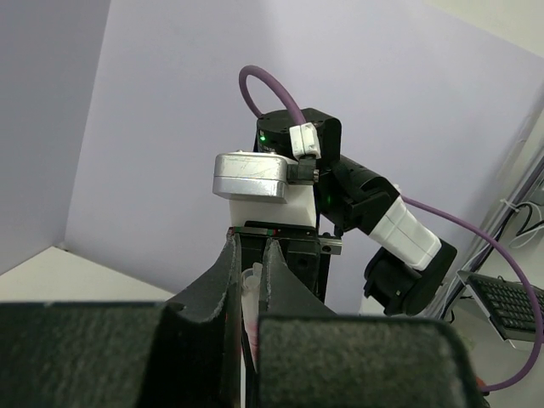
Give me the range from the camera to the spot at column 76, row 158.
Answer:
Approx. 0.847m.
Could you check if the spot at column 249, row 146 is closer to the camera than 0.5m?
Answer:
Nope.
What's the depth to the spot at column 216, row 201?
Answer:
Approx. 0.862m.
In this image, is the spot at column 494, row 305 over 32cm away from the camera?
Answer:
Yep.
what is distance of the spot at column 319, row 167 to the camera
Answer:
Approx. 0.302m.
